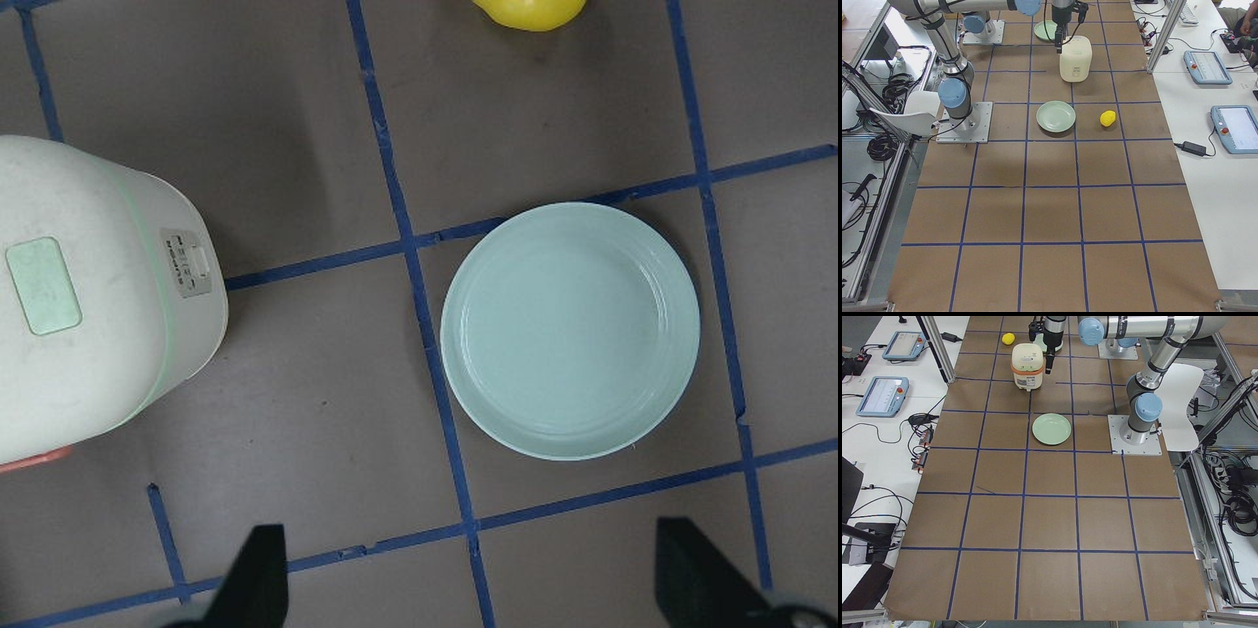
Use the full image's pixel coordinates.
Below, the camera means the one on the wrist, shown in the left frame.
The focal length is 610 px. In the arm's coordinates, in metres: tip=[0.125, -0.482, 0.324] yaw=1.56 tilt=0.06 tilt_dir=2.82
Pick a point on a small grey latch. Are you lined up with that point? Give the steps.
Small grey latch: pixel (187, 262)
Where the gripper would land: (430, 363)
Gap right in the image: about -0.155 m
Gap up in the image: about 0.082 m
Image right, in the arm's axes = (cos(yaw), sin(yaw)) = (cos(1.56), sin(1.56)) = (0.011, 1.000)
Image up, in the arm's axes = (-sin(yaw), cos(yaw)) = (-1.000, 0.011)
Move = gap right * image right + gap up * image up = -0.155 * (0.011, 1.000) + 0.082 * (-1.000, 0.011) = (-0.084, -0.154) m
Target = tip + move = (0.125, -0.482) + (-0.084, -0.154) = (0.041, -0.636) m
Length of the move = sqrt((-0.084)^2 + (-0.154)^2) = 0.175 m
Lined up (within 0.02 m)? 0.175 >= 0.02, so no
